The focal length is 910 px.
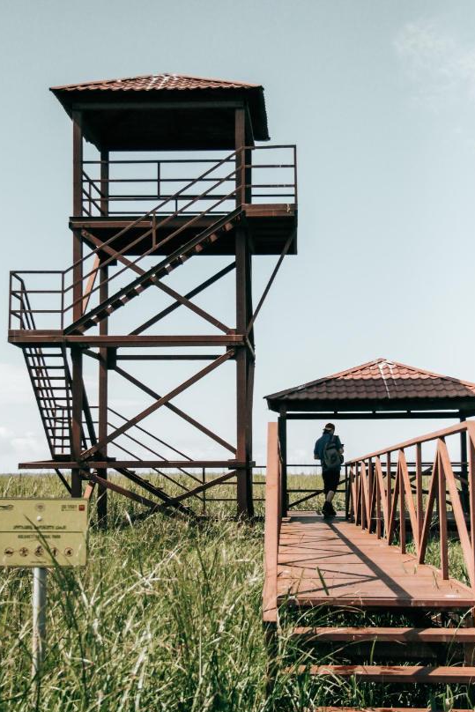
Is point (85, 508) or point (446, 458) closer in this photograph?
point (85, 508)

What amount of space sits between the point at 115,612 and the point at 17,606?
4.26 feet

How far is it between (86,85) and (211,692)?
14.0 meters

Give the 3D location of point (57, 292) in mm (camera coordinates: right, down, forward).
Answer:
(-3167, -1126, 16068)

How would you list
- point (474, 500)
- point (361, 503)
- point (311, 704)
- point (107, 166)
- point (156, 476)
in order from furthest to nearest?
1. point (156, 476)
2. point (107, 166)
3. point (361, 503)
4. point (474, 500)
5. point (311, 704)

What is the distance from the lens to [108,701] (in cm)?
459

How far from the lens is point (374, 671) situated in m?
6.09

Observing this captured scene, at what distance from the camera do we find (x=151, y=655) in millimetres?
5236

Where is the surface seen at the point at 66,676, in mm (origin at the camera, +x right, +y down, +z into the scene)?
(-911, 1707, 4866)

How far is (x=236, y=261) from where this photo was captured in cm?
1643

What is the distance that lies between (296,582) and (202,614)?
1.82 m

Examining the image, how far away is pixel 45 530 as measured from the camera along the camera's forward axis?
595cm

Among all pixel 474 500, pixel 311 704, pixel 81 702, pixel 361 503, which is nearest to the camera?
pixel 81 702

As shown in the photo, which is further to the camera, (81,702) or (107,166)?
(107,166)

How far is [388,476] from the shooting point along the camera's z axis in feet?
33.0

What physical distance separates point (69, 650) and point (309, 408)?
1247cm

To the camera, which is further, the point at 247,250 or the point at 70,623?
the point at 247,250

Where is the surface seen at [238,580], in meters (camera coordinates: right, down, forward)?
(0.01, 1.79, 7.28)

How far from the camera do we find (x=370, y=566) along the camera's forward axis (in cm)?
870

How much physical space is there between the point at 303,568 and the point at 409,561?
6.21ft

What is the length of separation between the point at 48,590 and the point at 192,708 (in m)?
2.93

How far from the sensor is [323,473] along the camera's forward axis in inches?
693

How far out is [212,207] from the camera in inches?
633
